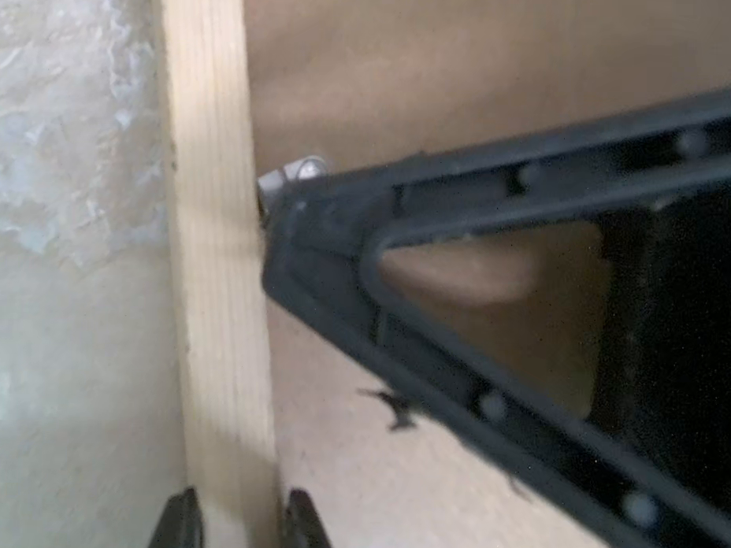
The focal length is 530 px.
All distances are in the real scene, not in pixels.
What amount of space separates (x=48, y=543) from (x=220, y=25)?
0.096 meters

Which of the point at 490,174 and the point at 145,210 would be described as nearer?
the point at 490,174

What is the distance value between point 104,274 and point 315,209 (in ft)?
0.167

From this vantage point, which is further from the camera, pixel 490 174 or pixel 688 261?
pixel 688 261

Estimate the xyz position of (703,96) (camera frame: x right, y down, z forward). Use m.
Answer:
(0.036, -0.019, 0.067)

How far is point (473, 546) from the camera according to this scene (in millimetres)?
127

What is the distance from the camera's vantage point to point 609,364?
0.351 ft

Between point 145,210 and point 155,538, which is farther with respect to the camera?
point 145,210

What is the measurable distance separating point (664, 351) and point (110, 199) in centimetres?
10.0

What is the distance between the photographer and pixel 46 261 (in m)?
0.091

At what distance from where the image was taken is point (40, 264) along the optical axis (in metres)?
0.091

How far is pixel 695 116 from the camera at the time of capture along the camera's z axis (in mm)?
67

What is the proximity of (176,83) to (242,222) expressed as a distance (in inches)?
0.95

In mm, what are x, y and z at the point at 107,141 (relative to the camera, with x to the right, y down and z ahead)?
(-51, -25, 94)

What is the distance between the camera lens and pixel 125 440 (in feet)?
0.328

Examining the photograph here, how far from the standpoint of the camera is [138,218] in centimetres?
9.8

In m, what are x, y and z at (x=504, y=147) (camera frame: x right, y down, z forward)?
(0.016, -0.015, 0.070)

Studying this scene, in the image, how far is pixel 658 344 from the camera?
102 millimetres

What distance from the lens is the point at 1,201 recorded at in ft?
0.286

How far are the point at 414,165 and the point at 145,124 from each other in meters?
0.058

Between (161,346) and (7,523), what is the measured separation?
0.042 meters
